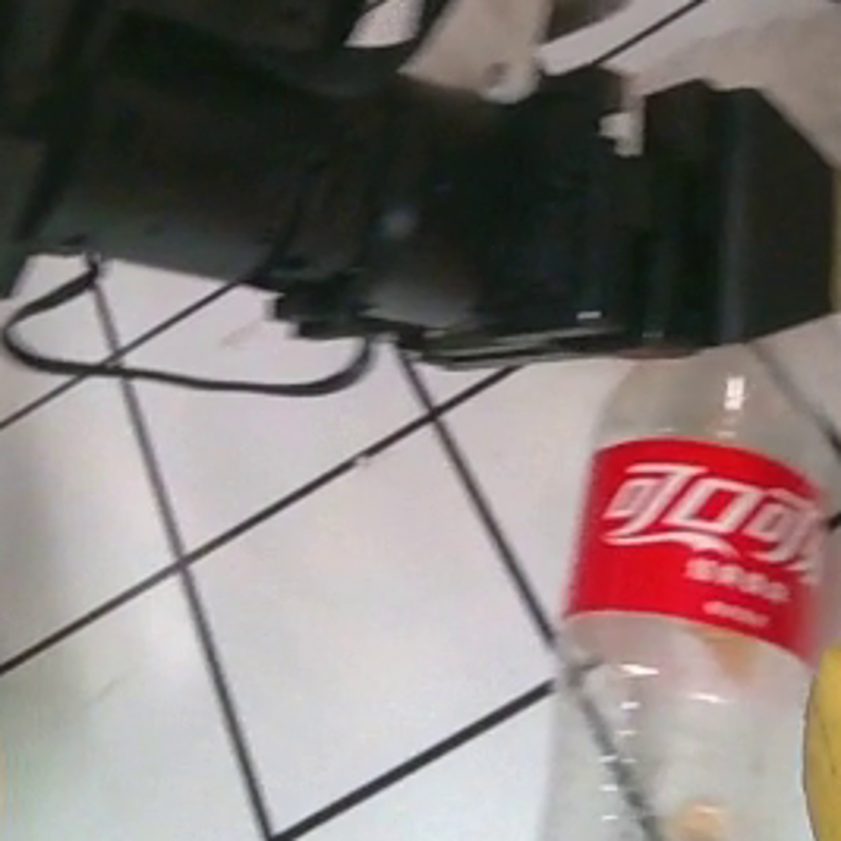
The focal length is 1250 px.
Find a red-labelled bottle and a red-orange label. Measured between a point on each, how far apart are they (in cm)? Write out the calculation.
Red-labelled bottle: at (691, 622), depth ≈ 29.0 cm
Red-orange label: at (697, 530), depth ≈ 29.8 cm
Gap across the image ≈ 2.0 cm
Depth gap = 29.8 - 29.0 = 0.8 cm
Distance = √(gap across the image² + depth gap²) = √(2.0² + 0.8²) = 2.2 cm
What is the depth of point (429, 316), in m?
0.281
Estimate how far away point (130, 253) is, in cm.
24.5
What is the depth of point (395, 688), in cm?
37.1
